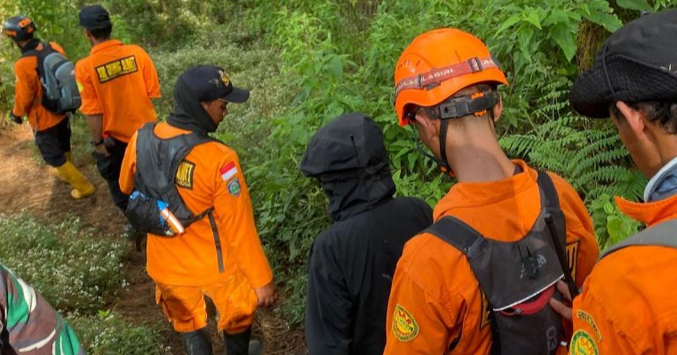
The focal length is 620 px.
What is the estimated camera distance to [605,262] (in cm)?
138

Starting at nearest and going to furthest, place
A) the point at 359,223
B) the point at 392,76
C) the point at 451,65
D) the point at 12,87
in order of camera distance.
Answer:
1. the point at 451,65
2. the point at 359,223
3. the point at 392,76
4. the point at 12,87

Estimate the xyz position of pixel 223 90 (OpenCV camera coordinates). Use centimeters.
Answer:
(-73, -55, 388)

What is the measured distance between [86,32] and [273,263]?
9.68ft

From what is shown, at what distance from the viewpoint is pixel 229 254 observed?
3.97 m

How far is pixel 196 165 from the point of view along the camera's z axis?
3.70 m

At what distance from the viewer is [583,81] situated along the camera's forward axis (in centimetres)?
158

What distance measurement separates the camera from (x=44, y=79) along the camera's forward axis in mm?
7105

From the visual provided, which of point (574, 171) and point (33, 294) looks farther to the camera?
point (574, 171)

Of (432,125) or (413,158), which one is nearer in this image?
(432,125)

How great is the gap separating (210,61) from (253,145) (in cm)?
536

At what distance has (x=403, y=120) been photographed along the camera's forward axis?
6.88 ft

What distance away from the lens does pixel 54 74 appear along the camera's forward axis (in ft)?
22.9

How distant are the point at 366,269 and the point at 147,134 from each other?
194 centimetres

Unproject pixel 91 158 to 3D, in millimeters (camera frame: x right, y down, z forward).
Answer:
(-3665, -280, 9125)

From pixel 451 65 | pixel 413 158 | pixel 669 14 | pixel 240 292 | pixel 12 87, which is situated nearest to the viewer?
pixel 669 14

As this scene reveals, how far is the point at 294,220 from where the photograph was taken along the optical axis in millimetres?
5570

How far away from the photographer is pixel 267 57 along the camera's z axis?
1132 cm

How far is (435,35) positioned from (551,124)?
2724mm

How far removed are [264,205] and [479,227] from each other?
406 cm

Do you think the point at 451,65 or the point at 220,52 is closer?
the point at 451,65

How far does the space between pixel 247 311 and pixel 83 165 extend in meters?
6.00

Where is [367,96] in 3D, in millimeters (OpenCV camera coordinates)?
(283, -794, 6000)
